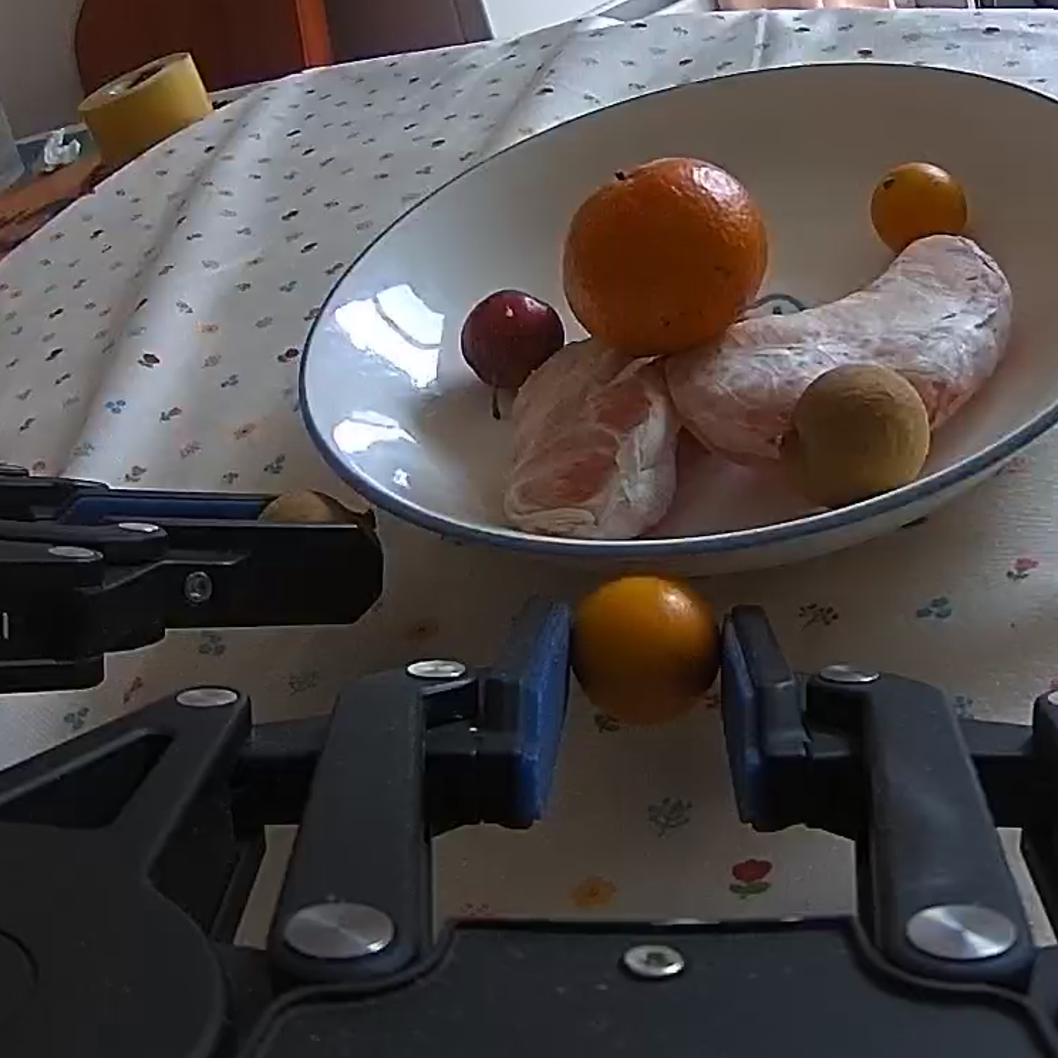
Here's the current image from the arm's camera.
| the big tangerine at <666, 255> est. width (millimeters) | 44 |
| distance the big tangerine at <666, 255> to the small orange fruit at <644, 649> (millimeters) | 103 |
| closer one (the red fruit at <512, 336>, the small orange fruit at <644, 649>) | small orange fruit |
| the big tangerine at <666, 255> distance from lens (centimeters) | 21.0 |
